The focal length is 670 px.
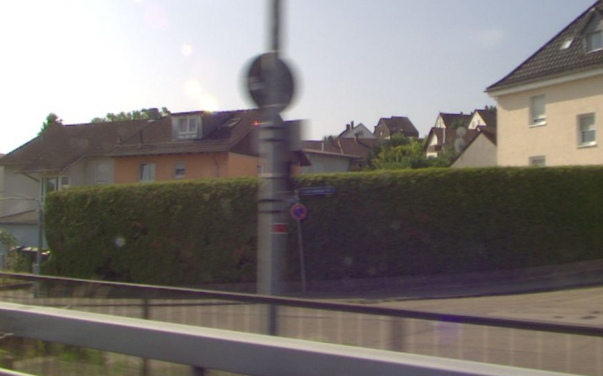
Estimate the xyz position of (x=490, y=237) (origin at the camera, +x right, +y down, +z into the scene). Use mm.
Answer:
(5236, 1331, 18332)

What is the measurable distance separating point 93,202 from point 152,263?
311 centimetres

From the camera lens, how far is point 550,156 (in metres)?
29.6

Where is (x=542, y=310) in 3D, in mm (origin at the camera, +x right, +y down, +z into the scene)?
(4815, 2356, 13187)

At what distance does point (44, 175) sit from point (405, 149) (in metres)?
45.4

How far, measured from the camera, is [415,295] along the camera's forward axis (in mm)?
17442

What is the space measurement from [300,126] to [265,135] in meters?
0.25

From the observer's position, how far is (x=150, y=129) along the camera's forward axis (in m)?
44.4

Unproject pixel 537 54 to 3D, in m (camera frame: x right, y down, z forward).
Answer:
(11.29, -6.16, 31.86)

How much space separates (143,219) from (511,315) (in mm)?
12033

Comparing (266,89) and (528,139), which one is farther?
(528,139)

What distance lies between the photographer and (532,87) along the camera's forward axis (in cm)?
3030

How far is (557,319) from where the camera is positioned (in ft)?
39.1

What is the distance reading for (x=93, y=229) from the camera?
71.1 feet

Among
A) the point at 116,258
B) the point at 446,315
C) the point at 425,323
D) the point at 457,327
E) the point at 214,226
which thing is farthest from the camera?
the point at 116,258

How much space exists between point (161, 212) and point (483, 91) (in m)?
18.7

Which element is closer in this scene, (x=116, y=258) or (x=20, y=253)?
(x=116, y=258)

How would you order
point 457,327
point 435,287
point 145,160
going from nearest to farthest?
1. point 457,327
2. point 435,287
3. point 145,160

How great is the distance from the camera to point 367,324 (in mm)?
12974

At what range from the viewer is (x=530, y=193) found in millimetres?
18649

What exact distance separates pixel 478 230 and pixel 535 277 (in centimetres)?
211

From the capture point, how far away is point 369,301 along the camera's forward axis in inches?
671

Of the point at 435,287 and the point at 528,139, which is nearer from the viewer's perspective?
the point at 435,287
